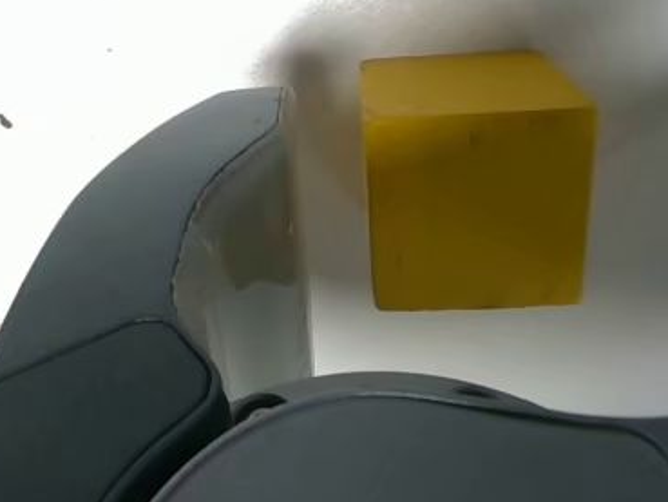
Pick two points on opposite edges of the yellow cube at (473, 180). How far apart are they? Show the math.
Real size ≈ 3.8 cm
Opposite edges: (366, 183), (592, 178)
Size in pixels = √((592 − 366)² + (183 − 178)²) = 226 px
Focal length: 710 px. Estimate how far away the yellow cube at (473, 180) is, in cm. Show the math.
Depth = focal length × real size ÷ size in pixels = 710 × 3.8 ÷ 226 = 11.9 cm
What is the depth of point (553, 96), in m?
0.120
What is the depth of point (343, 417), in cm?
6.0
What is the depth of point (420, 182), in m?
0.118
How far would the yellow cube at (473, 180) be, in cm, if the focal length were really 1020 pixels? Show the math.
Depth = focal length × real size ÷ size in pixels = 1020 × 3.8 ÷ 226 = 17.2 cm
